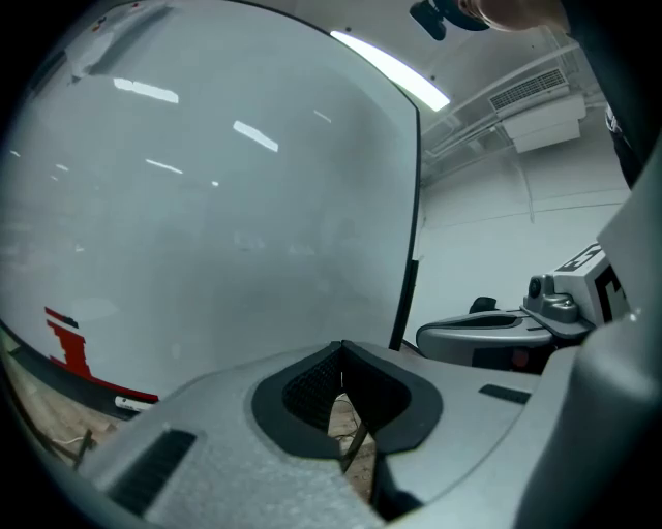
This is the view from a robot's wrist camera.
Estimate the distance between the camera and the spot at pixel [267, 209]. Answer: 18.7 cm
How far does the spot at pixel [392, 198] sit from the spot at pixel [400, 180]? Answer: 6.4 cm
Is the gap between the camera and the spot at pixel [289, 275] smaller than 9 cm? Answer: no
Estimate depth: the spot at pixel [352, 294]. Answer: 27.3 cm
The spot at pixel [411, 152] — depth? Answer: 34.2 cm
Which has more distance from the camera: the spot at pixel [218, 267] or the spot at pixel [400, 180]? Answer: the spot at pixel [400, 180]
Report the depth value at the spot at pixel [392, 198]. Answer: 30.9 cm
